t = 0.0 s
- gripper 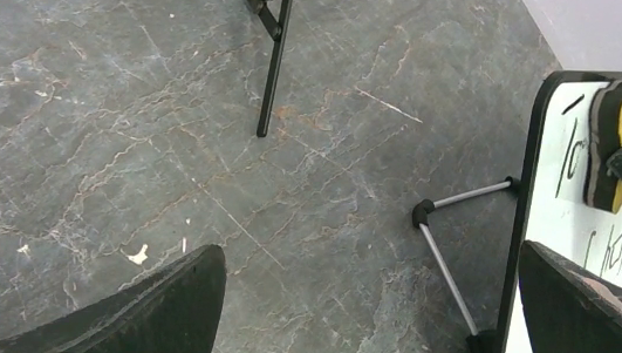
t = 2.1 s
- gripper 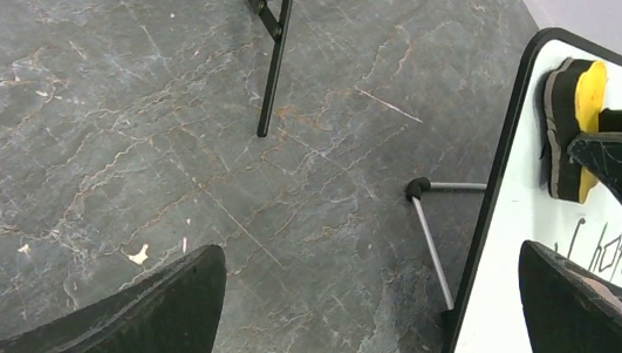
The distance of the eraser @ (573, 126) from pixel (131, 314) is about 21.5 centimetres.
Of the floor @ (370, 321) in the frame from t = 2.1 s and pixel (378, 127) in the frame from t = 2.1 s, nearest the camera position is the floor @ (370, 321) in the frame from t = 2.1 s.
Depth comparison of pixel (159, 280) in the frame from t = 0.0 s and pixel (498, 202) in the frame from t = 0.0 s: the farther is pixel (498, 202) in the frame from t = 0.0 s.
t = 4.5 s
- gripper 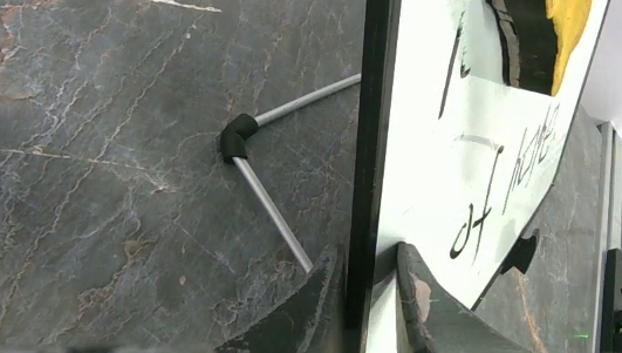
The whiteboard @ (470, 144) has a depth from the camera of 16.1 centimetres.
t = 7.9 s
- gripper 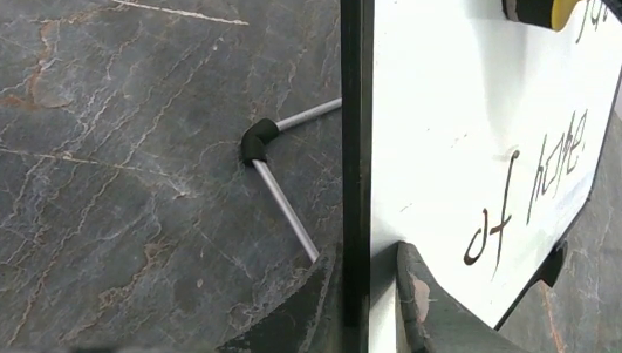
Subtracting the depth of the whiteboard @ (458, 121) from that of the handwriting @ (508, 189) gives 5.7 centimetres.
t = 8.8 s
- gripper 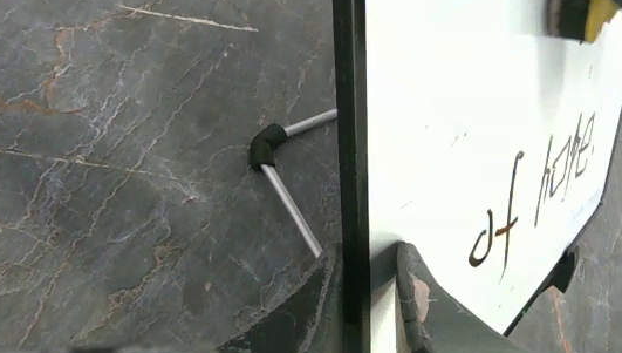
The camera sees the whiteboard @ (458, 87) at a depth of 14.1 centimetres.
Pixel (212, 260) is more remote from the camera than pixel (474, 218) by 3.9 centimetres.
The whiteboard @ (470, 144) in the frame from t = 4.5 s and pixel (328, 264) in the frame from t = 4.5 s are 6.9 centimetres apart.
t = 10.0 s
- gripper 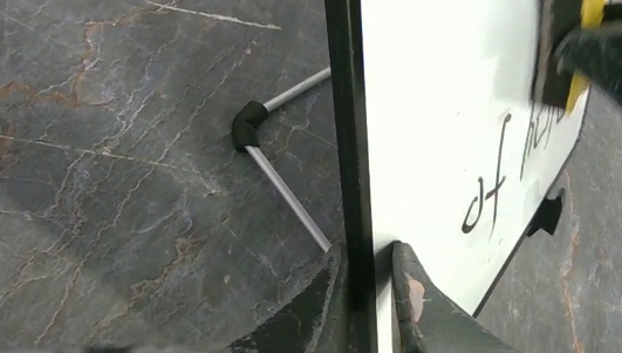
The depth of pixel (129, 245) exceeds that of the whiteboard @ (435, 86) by 6.7 centimetres.
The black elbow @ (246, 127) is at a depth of 24.5 centimetres.
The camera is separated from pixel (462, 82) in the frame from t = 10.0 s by 14.7 centimetres.
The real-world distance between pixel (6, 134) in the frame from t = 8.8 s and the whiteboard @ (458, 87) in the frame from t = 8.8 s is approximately 15.8 centimetres.
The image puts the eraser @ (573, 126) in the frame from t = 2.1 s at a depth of 23.2 centimetres.
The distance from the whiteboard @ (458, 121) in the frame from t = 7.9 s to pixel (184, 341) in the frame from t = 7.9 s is 13.2 centimetres.
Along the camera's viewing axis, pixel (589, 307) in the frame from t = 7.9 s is 36.9 centimetres out.
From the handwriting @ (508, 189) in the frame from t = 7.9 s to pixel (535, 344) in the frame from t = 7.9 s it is 16.6 centimetres.
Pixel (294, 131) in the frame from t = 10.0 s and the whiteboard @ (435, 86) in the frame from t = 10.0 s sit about 13.3 centimetres from each other.
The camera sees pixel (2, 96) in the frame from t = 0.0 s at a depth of 25.2 centimetres.
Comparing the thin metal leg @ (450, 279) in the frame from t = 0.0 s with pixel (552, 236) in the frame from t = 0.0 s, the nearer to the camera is pixel (552, 236) in the frame from t = 0.0 s.
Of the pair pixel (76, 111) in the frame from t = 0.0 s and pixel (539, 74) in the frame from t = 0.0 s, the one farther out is pixel (539, 74) in the frame from t = 0.0 s.
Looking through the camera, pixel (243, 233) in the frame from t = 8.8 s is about 22.9 centimetres away.
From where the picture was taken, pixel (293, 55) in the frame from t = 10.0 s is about 27.6 centimetres away.
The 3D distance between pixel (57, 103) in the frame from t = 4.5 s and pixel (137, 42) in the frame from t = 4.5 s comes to 4.7 centimetres.
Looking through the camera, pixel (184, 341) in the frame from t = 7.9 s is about 19.9 centimetres away.
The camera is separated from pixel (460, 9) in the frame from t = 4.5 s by 12.3 centimetres.
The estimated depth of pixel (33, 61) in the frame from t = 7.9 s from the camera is 20.6 centimetres.
